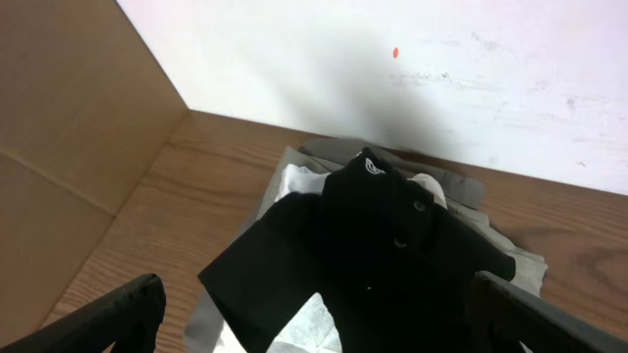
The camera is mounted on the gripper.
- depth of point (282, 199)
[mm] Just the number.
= 285
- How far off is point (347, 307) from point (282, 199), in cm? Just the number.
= 10.7
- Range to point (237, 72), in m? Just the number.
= 0.438
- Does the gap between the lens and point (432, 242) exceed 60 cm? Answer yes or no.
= No.
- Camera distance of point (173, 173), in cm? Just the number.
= 48.2
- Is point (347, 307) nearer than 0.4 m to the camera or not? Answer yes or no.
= Yes.
